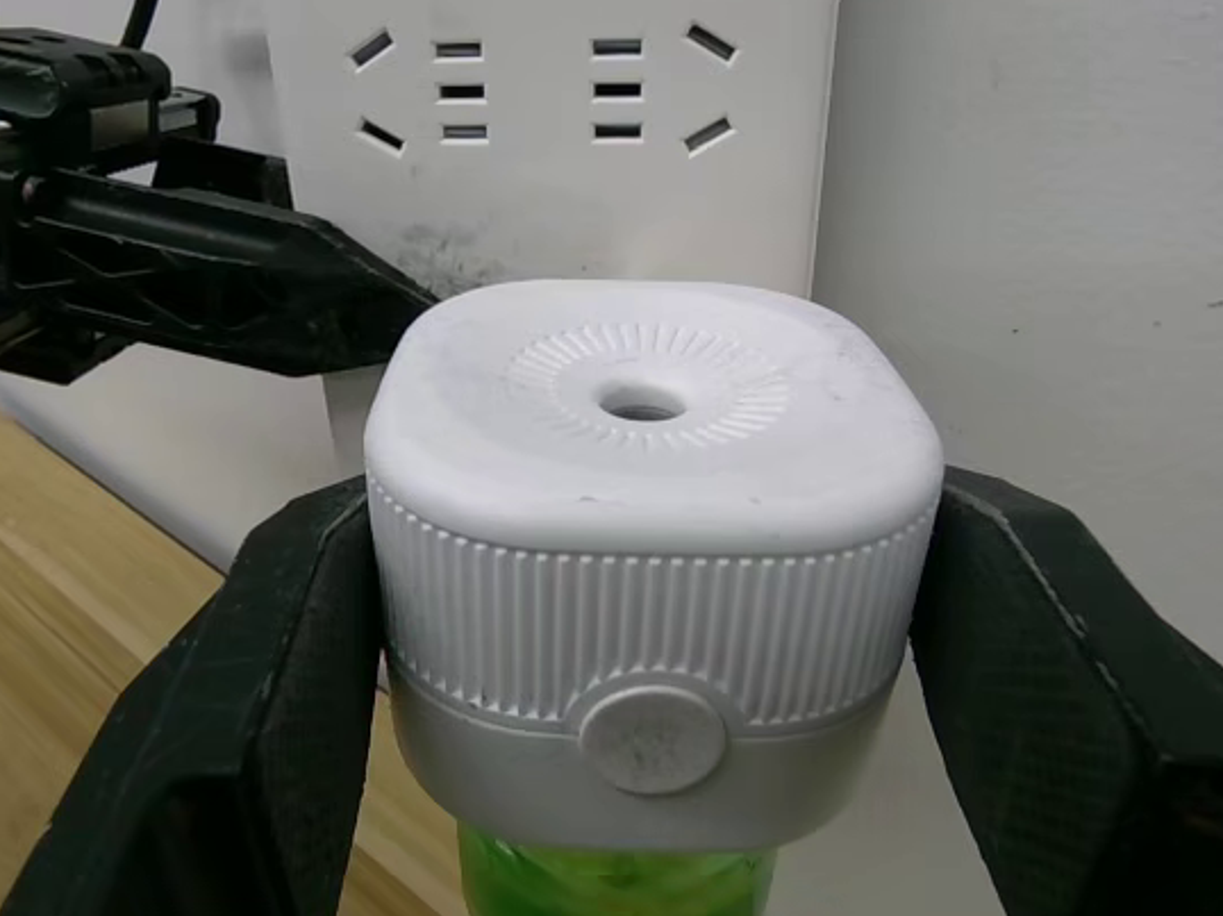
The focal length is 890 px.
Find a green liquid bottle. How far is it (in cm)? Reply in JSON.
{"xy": [619, 892], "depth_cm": 9.8}
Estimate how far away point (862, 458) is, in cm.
7.9
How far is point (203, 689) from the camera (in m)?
0.062
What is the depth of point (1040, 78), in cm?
13.6
